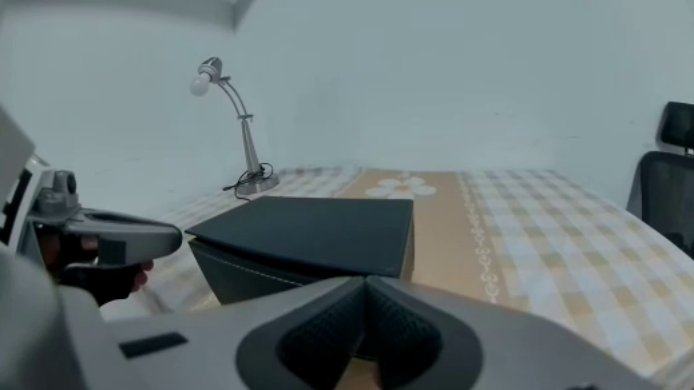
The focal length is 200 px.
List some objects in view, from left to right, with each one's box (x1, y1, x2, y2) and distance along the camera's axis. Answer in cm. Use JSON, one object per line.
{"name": "black box", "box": [186, 198, 413, 303], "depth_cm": 12.5}
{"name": "silver desk lamp", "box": [190, 57, 279, 198], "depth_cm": 61.7}

